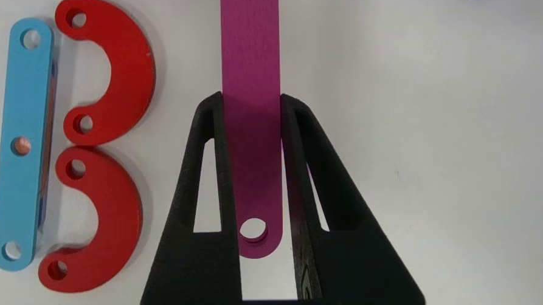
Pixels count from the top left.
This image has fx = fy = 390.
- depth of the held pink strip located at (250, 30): 12cm
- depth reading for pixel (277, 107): 13cm
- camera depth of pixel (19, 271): 19cm
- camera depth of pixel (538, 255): 22cm
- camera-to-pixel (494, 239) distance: 22cm
